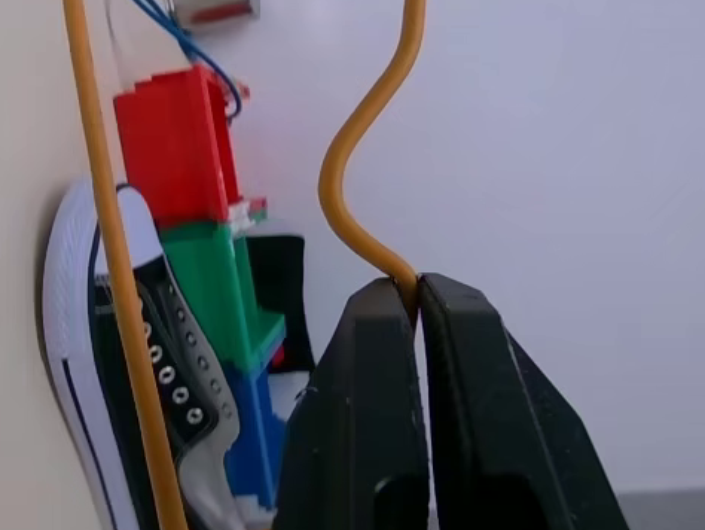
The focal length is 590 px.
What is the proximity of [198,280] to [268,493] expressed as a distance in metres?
0.190

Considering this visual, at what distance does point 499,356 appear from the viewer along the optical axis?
0.070 meters

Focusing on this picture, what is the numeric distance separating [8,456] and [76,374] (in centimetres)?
5.4

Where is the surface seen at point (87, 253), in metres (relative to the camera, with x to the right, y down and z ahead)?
(-0.150, -0.007, 0.330)

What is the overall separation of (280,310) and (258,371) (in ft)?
0.495

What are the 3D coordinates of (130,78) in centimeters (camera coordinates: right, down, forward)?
(-18.3, -15.5, 47.5)

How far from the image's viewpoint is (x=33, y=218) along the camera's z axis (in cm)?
33.3

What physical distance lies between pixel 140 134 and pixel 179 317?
0.157 meters

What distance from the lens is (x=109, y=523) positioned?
0.378 metres

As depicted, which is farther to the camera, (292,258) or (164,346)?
(292,258)

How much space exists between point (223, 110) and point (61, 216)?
0.784 feet

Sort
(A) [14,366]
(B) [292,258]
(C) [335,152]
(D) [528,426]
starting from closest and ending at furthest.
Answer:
1. (D) [528,426]
2. (C) [335,152]
3. (A) [14,366]
4. (B) [292,258]

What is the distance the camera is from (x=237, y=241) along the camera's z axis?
59.0 cm

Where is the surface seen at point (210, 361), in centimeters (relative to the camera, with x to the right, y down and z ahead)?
(-9.6, 6.5, 39.8)

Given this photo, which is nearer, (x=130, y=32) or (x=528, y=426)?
(x=528, y=426)

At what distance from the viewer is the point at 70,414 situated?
0.344 meters

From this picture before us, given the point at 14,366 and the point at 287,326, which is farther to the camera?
the point at 287,326

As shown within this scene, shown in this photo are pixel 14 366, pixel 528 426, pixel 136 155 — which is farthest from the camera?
pixel 136 155

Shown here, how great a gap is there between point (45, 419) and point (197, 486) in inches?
4.75

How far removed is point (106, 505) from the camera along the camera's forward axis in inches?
14.67

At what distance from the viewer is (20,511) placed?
303 millimetres

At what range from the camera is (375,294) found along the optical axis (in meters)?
0.087

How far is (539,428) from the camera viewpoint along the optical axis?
63 millimetres
